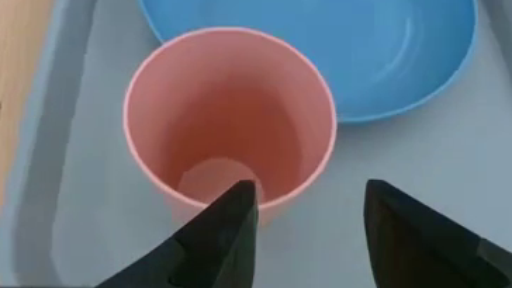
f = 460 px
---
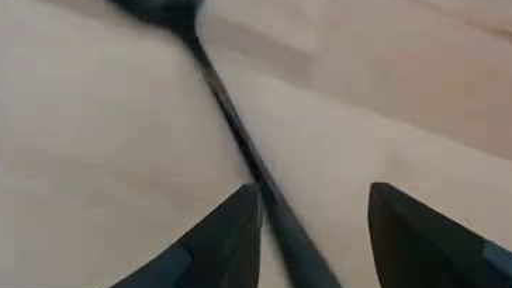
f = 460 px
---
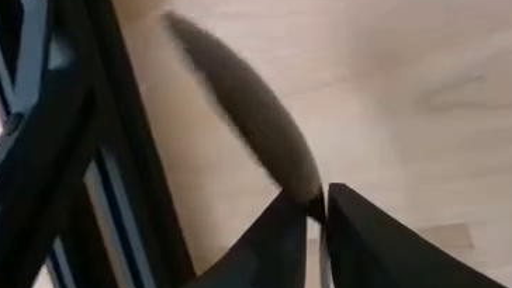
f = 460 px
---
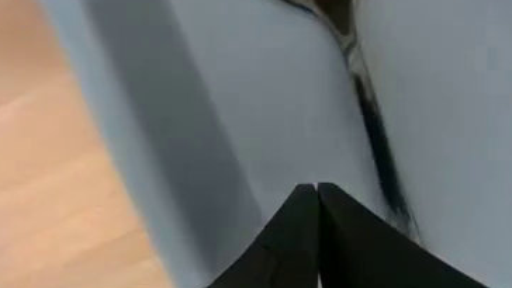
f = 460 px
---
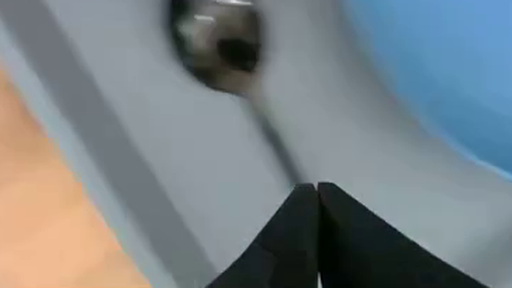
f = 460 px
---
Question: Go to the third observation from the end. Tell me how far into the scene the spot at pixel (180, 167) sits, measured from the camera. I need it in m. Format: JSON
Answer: {"value_m": 0.199}

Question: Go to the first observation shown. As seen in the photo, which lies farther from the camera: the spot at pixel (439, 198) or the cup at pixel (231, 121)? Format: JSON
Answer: {"value": "spot at pixel (439, 198)"}

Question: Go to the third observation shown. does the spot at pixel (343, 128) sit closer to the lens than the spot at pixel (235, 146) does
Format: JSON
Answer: {"value": true}

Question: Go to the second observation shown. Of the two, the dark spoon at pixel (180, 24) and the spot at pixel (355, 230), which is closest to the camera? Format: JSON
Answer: {"value": "dark spoon at pixel (180, 24)"}

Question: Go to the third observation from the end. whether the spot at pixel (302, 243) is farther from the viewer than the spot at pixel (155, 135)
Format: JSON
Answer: {"value": false}

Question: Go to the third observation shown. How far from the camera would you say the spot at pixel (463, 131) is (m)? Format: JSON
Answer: {"value_m": 0.128}

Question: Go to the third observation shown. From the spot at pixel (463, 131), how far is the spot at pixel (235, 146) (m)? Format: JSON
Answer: {"value_m": 0.084}

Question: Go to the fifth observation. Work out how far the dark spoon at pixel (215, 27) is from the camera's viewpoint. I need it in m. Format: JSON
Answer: {"value_m": 0.186}

